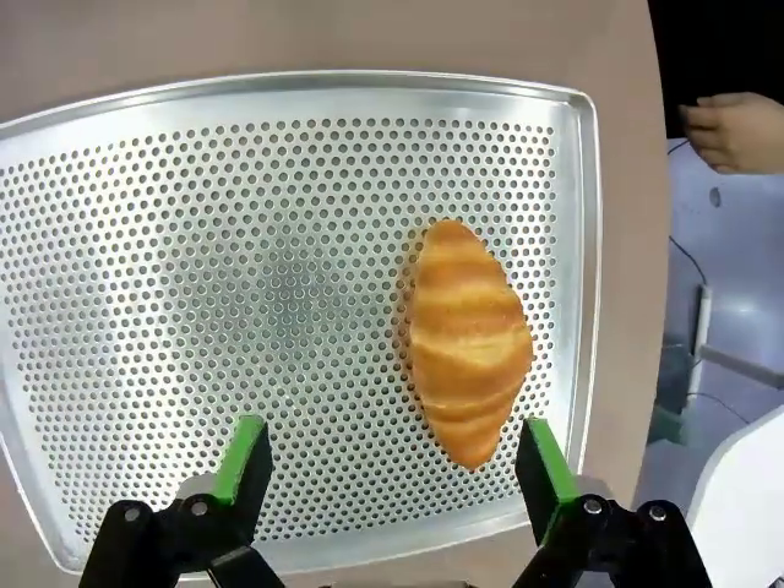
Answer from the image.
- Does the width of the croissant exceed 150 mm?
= No.
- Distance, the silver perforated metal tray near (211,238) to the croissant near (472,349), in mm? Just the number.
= 147
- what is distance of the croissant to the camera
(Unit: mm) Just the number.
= 213
